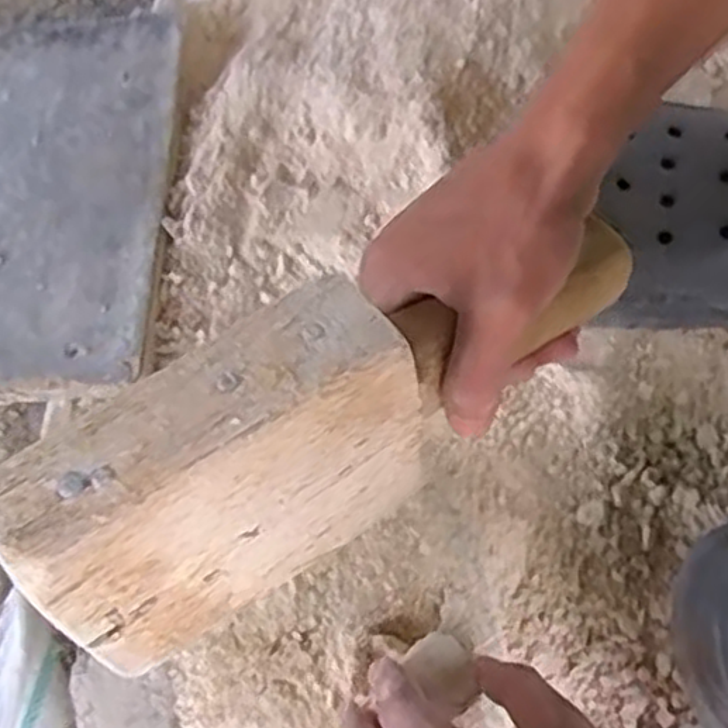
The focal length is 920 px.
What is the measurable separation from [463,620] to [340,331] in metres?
0.178

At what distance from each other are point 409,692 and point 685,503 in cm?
19.9

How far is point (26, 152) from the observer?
1.833 feet

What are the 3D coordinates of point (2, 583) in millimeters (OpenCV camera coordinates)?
(-195, 119, 499)

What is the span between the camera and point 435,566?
1.400 feet

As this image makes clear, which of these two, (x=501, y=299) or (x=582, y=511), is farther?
(x=582, y=511)

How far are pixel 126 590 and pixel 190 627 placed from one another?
4.9 centimetres

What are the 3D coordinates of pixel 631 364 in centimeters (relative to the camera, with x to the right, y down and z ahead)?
(14.2, 0.0, 48.2)

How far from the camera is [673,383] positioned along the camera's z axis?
1.605 feet

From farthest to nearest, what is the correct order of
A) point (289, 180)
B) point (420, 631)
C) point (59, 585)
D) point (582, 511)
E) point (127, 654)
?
point (289, 180), point (582, 511), point (420, 631), point (127, 654), point (59, 585)

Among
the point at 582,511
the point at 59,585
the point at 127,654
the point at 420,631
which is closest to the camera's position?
the point at 59,585

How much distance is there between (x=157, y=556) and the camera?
29.7cm

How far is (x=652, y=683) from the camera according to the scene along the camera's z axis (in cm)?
43.6

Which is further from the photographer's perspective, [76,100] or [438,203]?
[76,100]

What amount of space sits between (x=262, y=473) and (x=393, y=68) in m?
0.295

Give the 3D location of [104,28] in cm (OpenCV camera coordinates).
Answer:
(-16.0, -20.7, 58.4)

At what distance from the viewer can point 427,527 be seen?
43.6 centimetres

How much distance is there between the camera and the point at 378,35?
1.739 feet

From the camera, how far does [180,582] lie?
1.042 ft

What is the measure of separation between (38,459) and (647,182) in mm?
305

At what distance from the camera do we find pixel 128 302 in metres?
0.508

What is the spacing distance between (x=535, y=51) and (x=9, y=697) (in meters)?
0.436

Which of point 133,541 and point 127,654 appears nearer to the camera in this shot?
point 133,541
